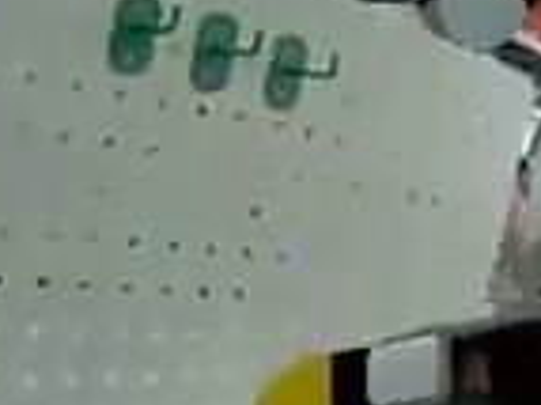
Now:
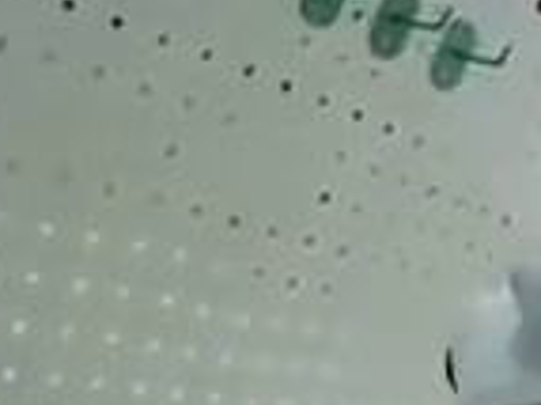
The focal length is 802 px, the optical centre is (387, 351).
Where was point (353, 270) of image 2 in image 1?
[226, 307]
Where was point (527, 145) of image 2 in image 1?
[390, 147]
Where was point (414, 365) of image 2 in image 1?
hidden
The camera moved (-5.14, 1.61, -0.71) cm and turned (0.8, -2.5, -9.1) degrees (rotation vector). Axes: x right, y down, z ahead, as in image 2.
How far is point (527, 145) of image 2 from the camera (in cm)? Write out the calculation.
Match in image 1: (390, 147)
Lens distortion: too large to triangulate
Depth ≈ 54.1 cm
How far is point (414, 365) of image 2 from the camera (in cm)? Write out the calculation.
Match in image 1: hidden, so can't triangulate
Depth ≈ 56.1 cm
